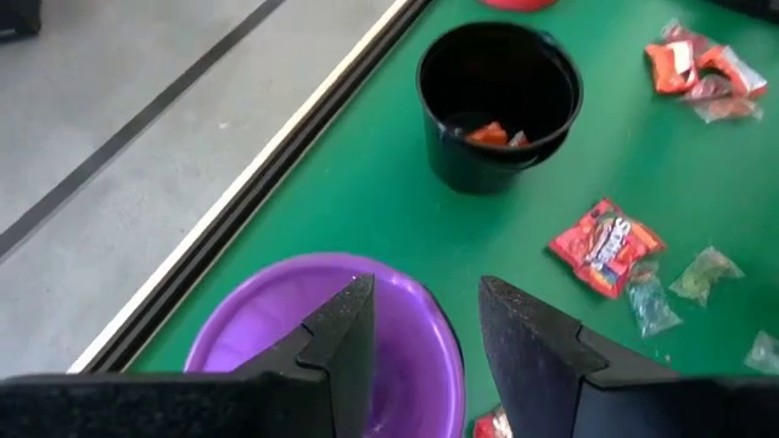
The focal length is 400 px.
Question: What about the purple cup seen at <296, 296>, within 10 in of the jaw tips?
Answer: yes

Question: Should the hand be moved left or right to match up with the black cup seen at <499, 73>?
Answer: right

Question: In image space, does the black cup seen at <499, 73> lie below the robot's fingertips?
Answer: no

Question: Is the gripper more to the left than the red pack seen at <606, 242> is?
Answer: yes

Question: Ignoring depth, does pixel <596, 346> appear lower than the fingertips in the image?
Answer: yes

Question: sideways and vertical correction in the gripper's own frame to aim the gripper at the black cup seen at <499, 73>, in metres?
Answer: right by 0.101 m, up by 0.062 m

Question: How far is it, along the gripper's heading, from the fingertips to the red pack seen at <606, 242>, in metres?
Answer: 0.264 m

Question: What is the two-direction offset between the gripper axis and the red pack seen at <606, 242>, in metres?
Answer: right by 0.201 m, down by 0.096 m

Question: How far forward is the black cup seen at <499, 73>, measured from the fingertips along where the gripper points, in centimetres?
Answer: 34.9 cm

